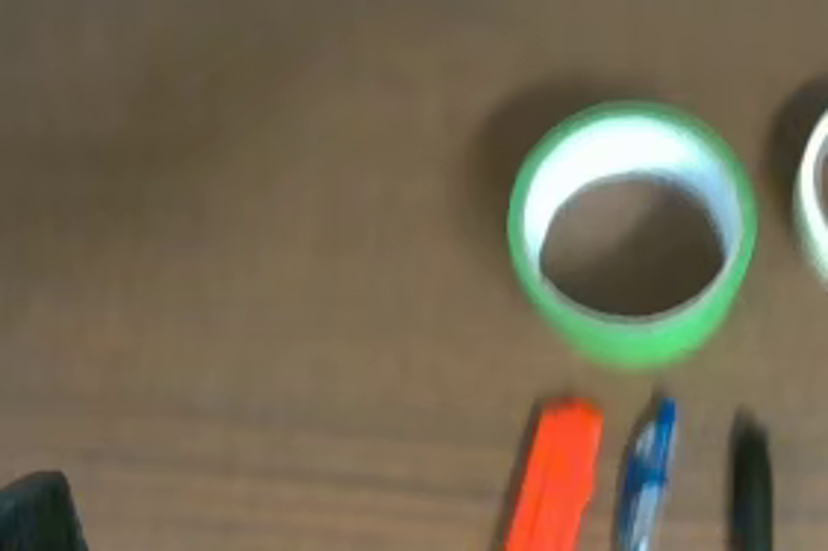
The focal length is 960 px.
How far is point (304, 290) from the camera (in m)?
0.404
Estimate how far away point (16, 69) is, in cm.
45.7
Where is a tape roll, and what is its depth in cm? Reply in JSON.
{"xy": [632, 139], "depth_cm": 37.7}
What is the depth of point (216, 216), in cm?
42.0
